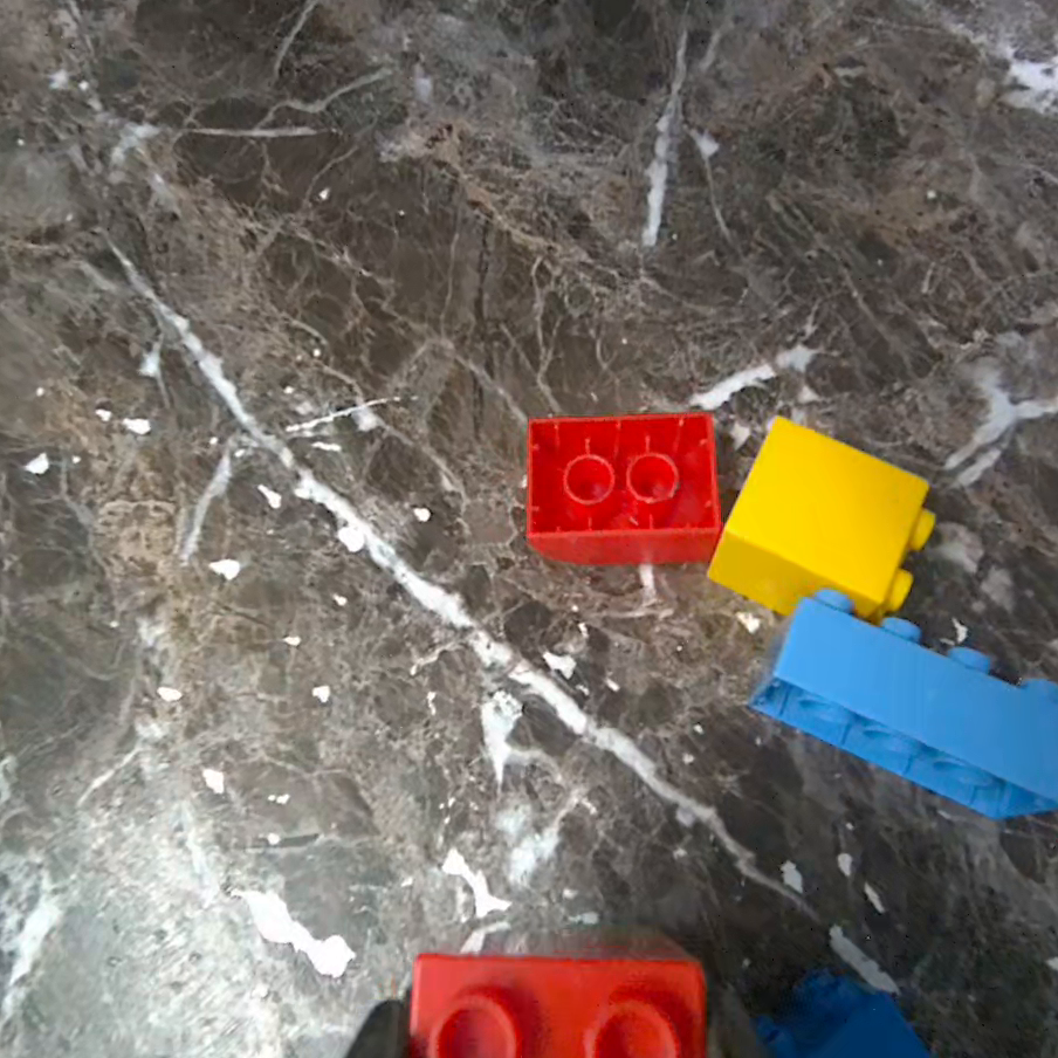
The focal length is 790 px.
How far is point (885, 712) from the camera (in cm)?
16.9
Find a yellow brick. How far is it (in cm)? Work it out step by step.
Position in the image: (829, 522)
Edge pixels: (739, 496), (901, 567)
Apparent size = sqrt((901 - 739)**2 + (567 - 496)**2) = 177 px
Actual size ~ 3.9 cm
Depth = focal length * actual size / apparent size = 790 * 3.9 / 177 = 17.4 cm
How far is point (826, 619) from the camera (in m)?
0.175
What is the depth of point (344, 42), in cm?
28.0
